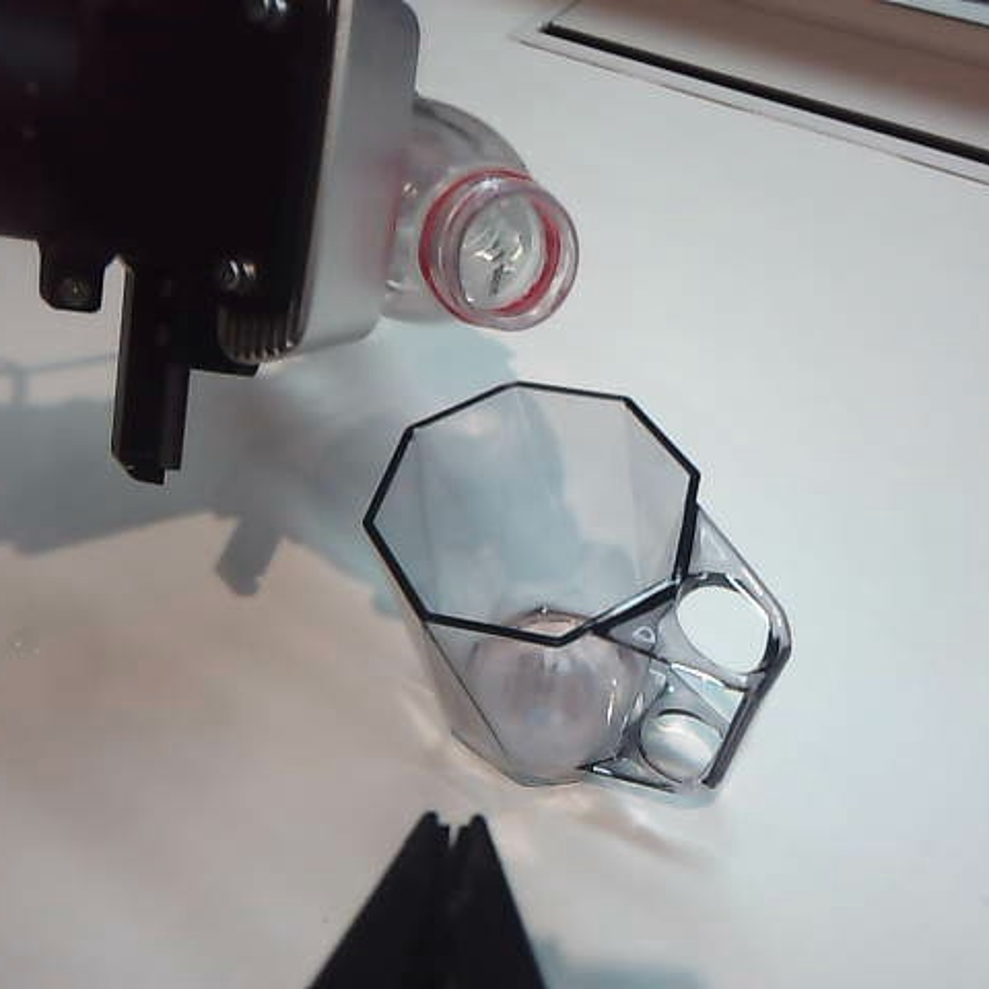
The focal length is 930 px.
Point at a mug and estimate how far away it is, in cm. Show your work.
Pixel: (540, 530)
Edges: (491, 389), (671, 789)
Apparent span = sqrt((671 - 491)**2 + (789 - 389)**2) = 439 px
Real span ~ 12.6 cm
Distance from the camera = focal length * real span / apparent span = 930 * 12.6 / 439 = 26.7 cm
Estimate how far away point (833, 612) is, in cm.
32.0
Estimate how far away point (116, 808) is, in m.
0.281
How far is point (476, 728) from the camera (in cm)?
26.3
